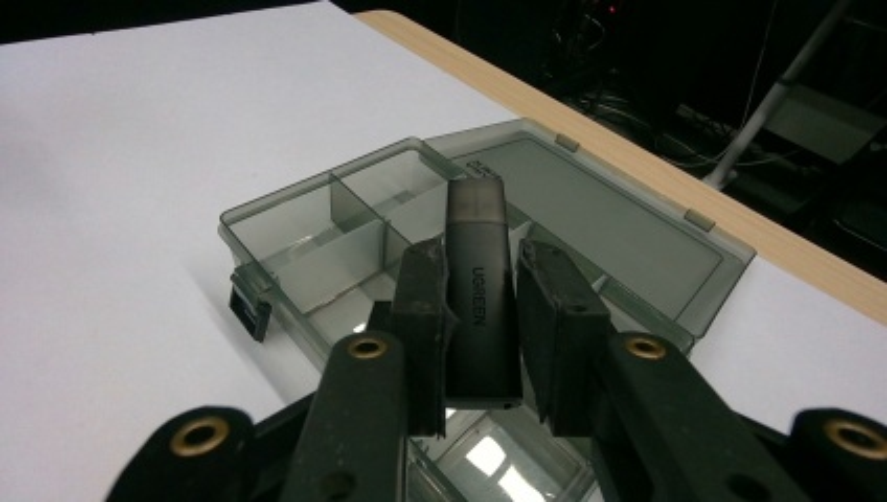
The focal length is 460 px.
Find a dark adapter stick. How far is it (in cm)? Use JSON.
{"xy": [482, 354], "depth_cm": 8.6}
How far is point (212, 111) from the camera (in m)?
0.35
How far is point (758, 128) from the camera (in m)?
1.36
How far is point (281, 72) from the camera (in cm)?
40.6
